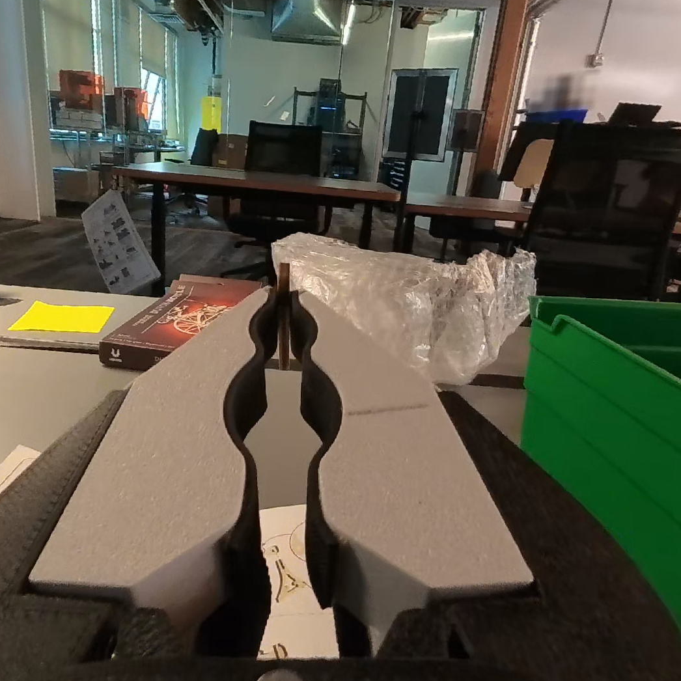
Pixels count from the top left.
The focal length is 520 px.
Question: How long would a straight line from pixel [486, 645] to pixel [26, 547] be? Report lengths in millimeters. Roughly is fine.
Answer: 58 mm

Question: What distance is there between pixel [328, 273] and pixel [77, 537]? Report lengths in millimeters. Roughly is fine.
Answer: 318 mm

Question: How far away from the viewer does pixel [77, 537] sit? Report lengths in millimeters. Roughly is fine.
Answer: 67 mm

Question: Tell me how far into the scene pixel [305, 302] sits, measured from the camera. Report lengths in millimeters. Roughly is fine.
Answer: 124 mm

Question: camera to pixel [101, 441] distance pls
Report lengths in millimeters. Roughly is fine.
Answer: 82 mm

Question: Is pixel [486, 645] farther from the camera than pixel [593, 305]?
Answer: No

Question: how far apart pixel [305, 302] and pixel [593, 305]
Report lengths in millimeters. Roughly is fine.
Answer: 230 mm

